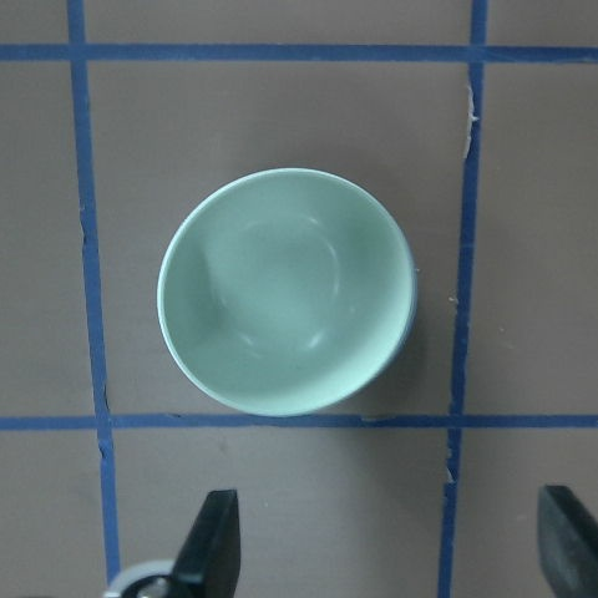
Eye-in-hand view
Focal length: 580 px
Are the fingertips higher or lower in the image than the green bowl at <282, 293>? lower
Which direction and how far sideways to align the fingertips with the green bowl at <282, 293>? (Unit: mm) left 51mm
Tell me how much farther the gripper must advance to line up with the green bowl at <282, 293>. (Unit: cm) 21.2cm
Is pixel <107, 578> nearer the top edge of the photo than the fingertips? no
